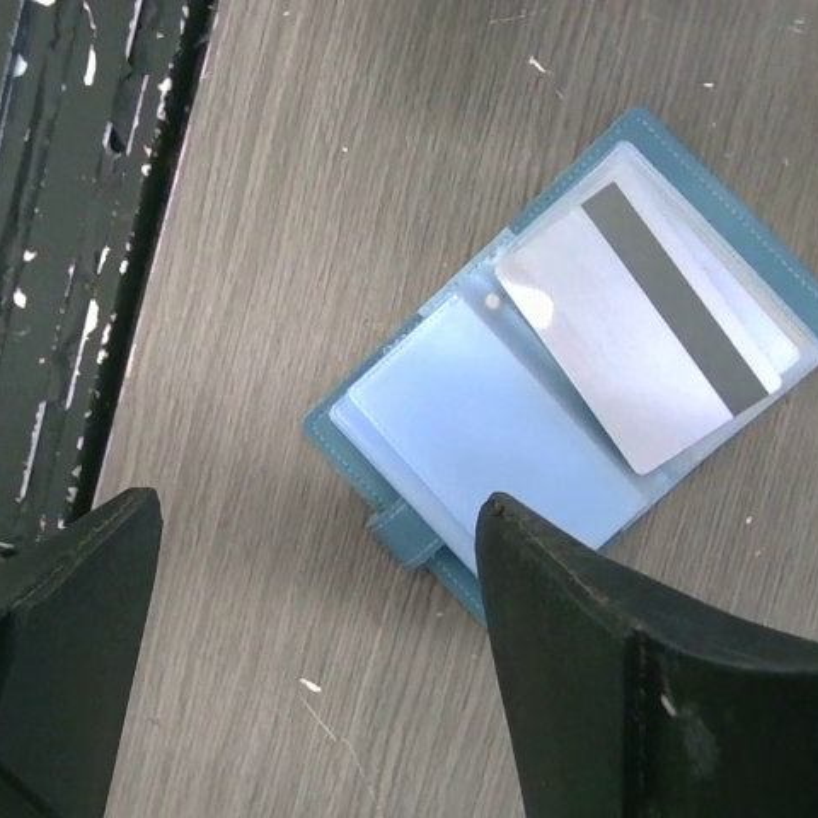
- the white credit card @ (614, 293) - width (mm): 54
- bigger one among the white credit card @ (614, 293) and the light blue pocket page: light blue pocket page
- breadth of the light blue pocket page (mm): 100
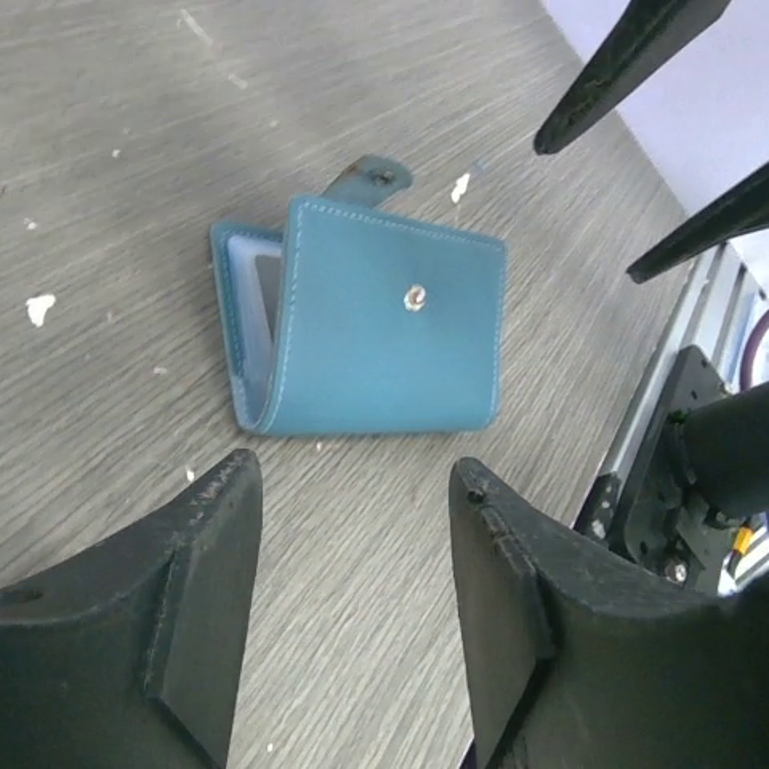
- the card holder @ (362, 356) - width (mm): 103
